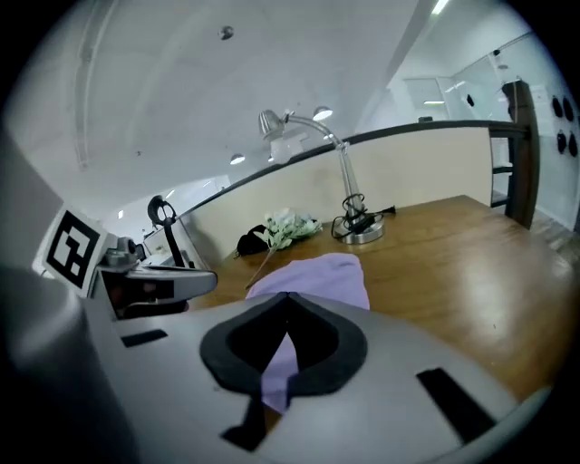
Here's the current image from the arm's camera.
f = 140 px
Measured from the camera, the spot at pixel (377, 264) is 251 millimetres away.
Measured from the camera, the spot at pixel (240, 194) is 620 millimetres away.
Measured from the camera, the spot at pixel (269, 235) is 438 millimetres away.
